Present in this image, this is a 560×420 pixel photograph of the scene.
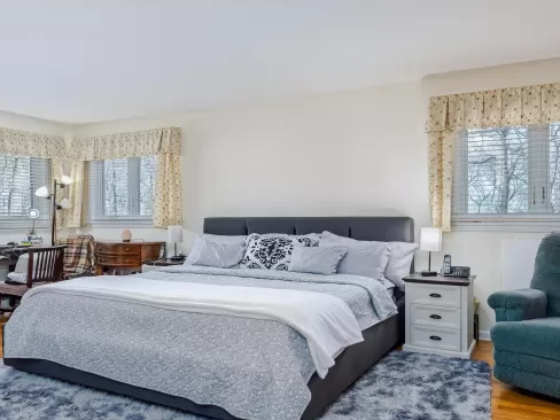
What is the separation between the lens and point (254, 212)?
547 centimetres

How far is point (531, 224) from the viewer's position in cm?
425

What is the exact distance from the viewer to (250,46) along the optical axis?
3686 millimetres

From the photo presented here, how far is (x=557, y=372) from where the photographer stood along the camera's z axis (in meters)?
2.85

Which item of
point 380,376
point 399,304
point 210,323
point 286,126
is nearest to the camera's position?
point 210,323

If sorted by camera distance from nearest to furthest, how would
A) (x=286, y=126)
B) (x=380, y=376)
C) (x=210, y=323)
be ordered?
(x=210, y=323) < (x=380, y=376) < (x=286, y=126)

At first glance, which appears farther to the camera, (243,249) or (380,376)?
(243,249)

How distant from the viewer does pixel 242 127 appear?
5556 millimetres

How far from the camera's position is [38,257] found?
4.67 m

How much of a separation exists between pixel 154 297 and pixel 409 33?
2539 mm

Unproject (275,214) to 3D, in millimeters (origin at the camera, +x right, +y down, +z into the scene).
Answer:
(-51, 48, 5338)

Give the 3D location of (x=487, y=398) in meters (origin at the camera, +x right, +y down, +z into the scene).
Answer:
(1.26, 1.15, 2.94)

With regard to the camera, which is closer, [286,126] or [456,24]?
[456,24]

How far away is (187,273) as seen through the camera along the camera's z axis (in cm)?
421

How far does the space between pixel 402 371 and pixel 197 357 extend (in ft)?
5.35

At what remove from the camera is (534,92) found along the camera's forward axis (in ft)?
13.6

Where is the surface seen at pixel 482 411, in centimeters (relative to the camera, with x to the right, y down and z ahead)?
(115, 115, 275)

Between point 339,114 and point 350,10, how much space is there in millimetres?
1935

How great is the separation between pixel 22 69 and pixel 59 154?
2474mm

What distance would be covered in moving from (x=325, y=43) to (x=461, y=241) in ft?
7.22

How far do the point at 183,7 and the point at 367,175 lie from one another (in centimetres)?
254

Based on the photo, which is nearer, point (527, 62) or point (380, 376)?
point (380, 376)

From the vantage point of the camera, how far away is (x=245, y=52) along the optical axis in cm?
381
